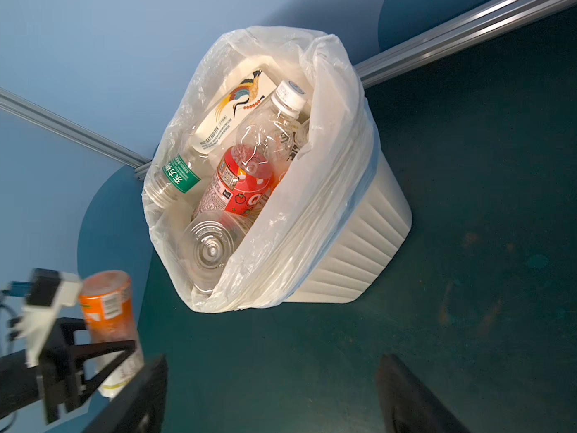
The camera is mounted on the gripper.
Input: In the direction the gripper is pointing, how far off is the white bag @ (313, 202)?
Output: 13.1 centimeters
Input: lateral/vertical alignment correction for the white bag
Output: right: 3.5 centimeters, then up: 0.6 centimeters
